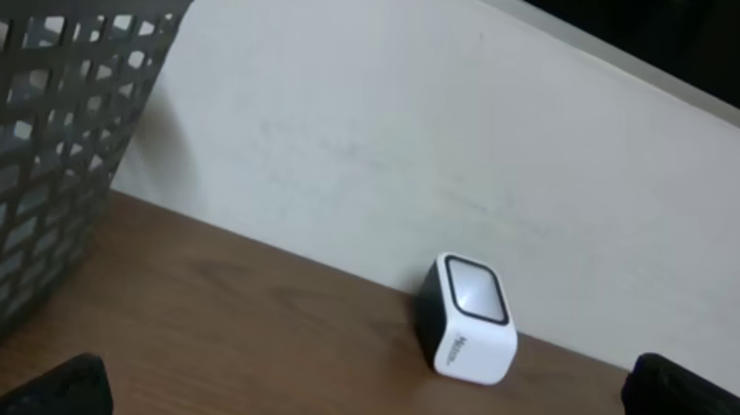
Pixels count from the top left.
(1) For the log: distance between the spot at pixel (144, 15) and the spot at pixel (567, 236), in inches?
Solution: Estimated: 21.3 in.
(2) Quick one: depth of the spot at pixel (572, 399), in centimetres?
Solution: The spot at pixel (572, 399) sits about 61.8 cm away.
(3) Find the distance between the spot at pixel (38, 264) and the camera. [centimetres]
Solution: The depth is 32.1 cm.
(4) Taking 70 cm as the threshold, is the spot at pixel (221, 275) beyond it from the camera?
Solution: No.
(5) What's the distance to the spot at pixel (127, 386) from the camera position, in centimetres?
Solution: Looks like 36.6 cm.
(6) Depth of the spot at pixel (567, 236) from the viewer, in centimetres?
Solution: That's 65.9 cm.
